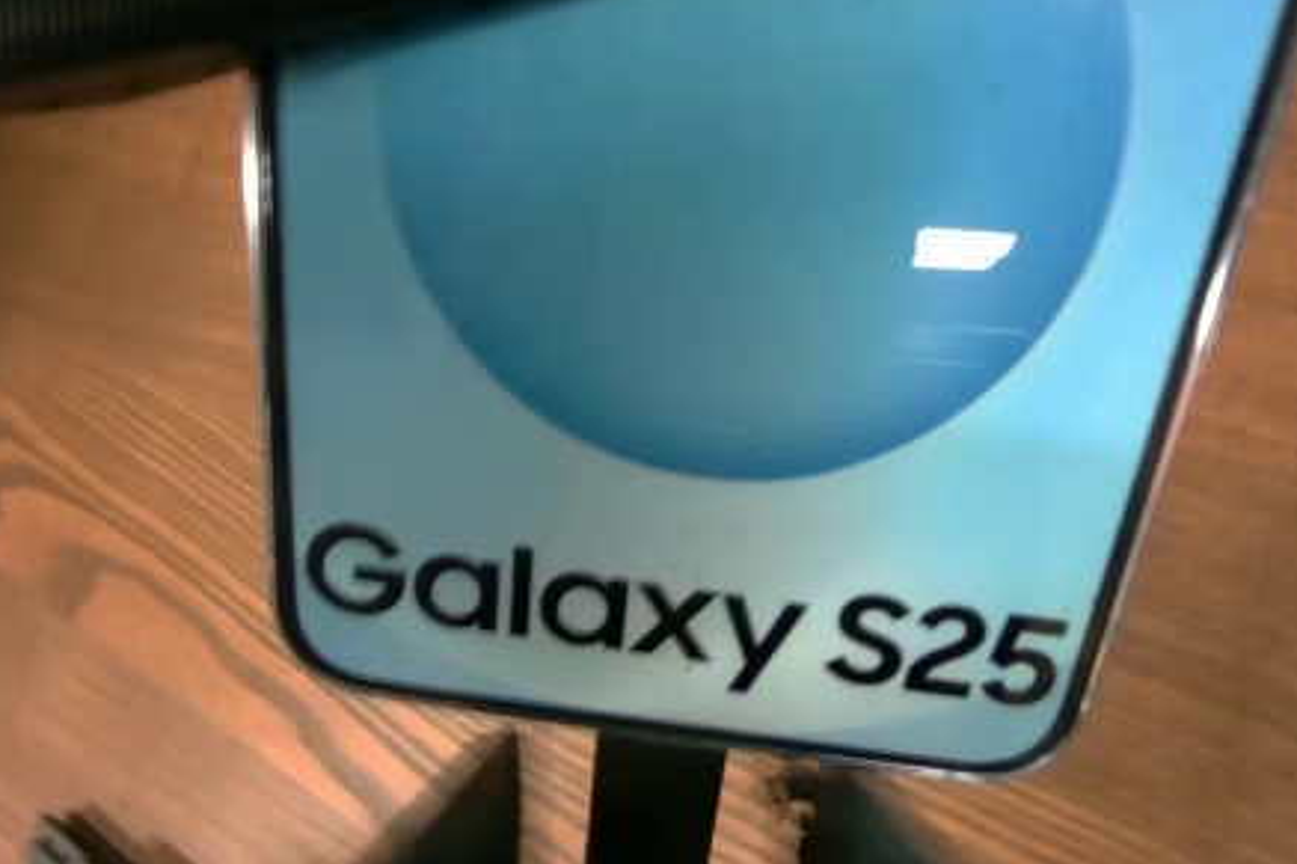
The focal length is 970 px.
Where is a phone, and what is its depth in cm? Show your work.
Pixel: (746, 233)
Edge pixels: (265, 334), (1209, 334)
Apparent size = 1209 - 265 = 944 px
Physical size ≈ 6.7 cm
Depth = focal length × physical size / apparent size = 970 × 6.7 / 944 = 6.9 cm
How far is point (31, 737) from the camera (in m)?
0.55
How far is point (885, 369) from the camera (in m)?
0.07
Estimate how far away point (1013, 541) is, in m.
0.07
